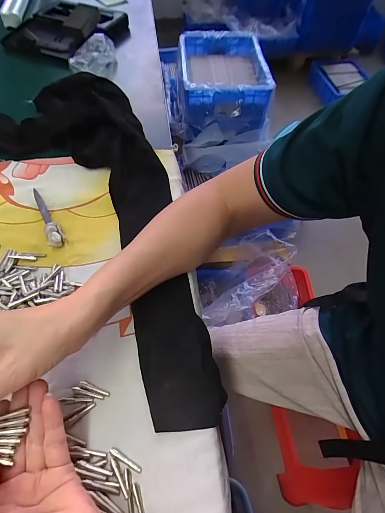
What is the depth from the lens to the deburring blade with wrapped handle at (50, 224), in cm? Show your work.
Edge pixels: (34, 188), (56, 247)
Actual size parallel to the image plane ~ 8.0 cm
Size in pixels = sqrt((56 - 34)**2 + (247 - 188)**2) = 63 px
Focal length ~ 290 px
Depth = focal length * actual size / size in pixels = 290 * 8.0 / 63 = 36.8 cm
